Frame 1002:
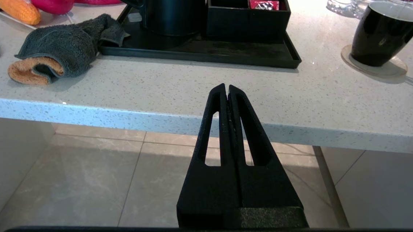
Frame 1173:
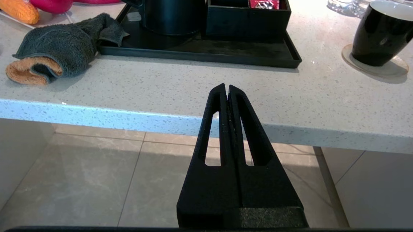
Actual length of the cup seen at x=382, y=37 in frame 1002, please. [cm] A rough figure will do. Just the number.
13
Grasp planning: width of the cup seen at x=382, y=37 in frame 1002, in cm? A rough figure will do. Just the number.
9
